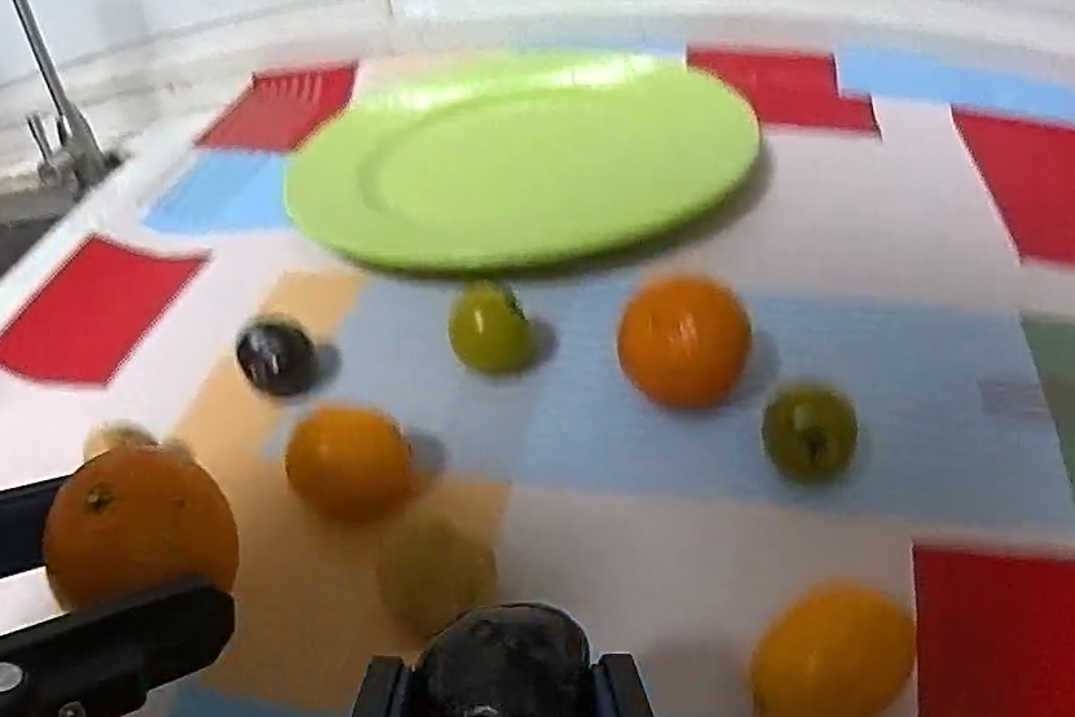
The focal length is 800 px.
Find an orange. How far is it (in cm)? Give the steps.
Pixel: (684, 337)
Opposite edges: (617, 341), (750, 341)
Size in the image = 750 - 617 = 133 px
True size ≈ 3.8 cm
Distance = focal length × true size / size in the image = 800 × 3.8 / 133 = 22.9 cm
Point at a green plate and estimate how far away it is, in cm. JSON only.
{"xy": [520, 161], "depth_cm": 35.3}
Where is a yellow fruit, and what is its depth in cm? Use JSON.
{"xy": [836, 651], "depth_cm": 14.5}
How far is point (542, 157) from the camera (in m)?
0.351
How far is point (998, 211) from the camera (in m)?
0.288
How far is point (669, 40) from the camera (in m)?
0.405
